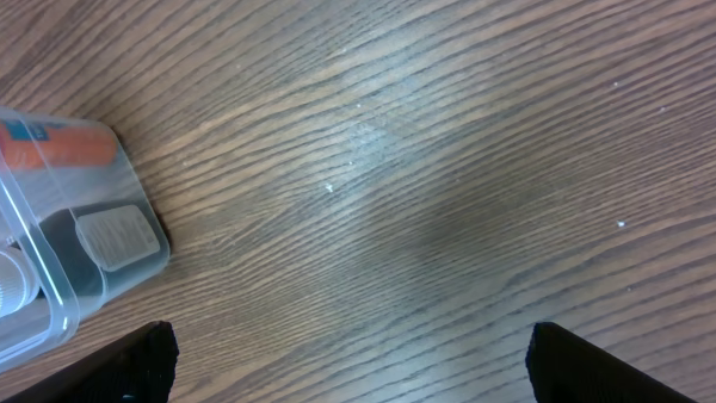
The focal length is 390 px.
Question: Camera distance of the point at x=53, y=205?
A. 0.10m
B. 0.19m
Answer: B. 0.19m

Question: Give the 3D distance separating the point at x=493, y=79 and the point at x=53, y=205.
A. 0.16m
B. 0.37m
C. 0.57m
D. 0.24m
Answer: D. 0.24m

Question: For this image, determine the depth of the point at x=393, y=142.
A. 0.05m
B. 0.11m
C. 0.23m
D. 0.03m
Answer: C. 0.23m

